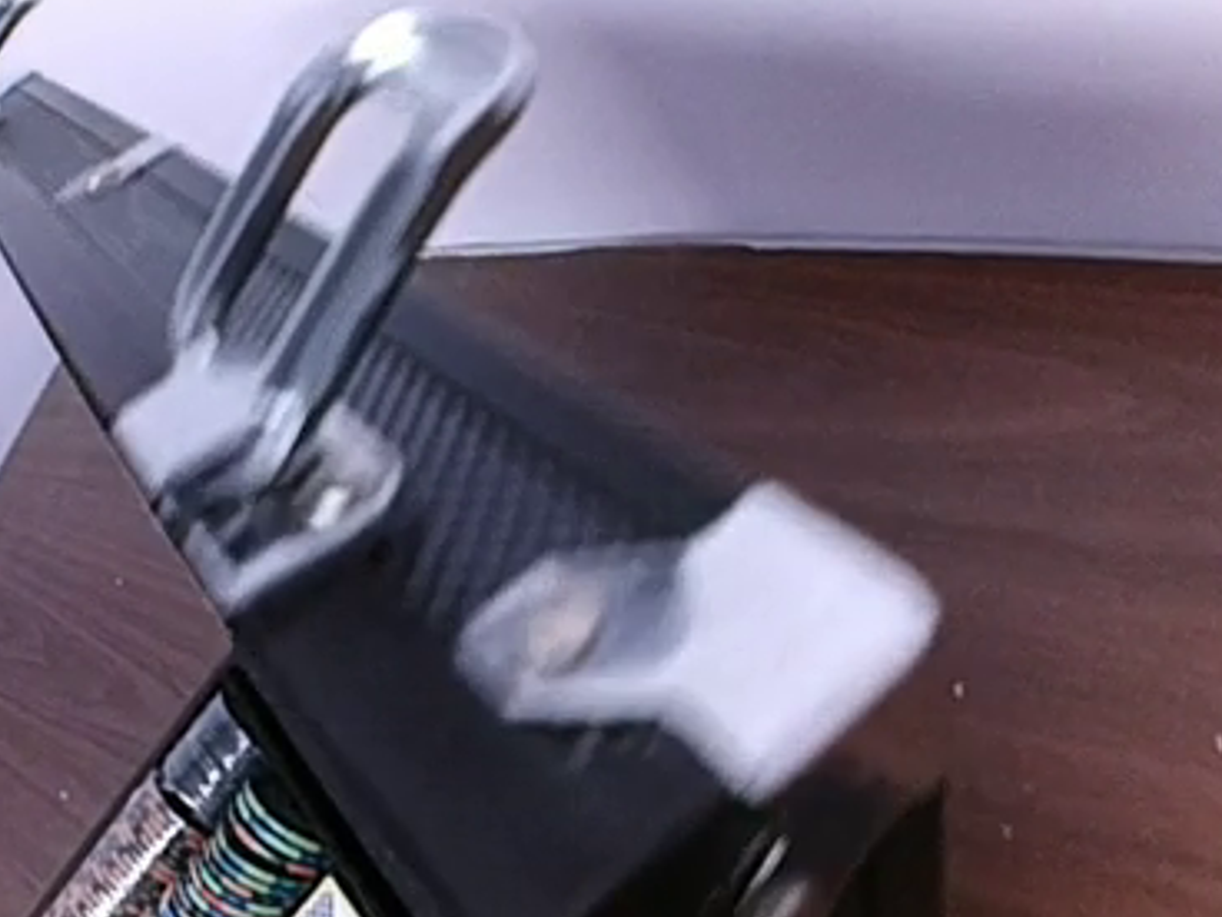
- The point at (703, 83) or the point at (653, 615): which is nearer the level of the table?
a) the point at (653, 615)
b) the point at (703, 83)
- b
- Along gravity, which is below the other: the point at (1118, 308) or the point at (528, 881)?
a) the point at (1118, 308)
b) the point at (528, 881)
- a
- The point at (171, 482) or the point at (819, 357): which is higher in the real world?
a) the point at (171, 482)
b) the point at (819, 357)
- a
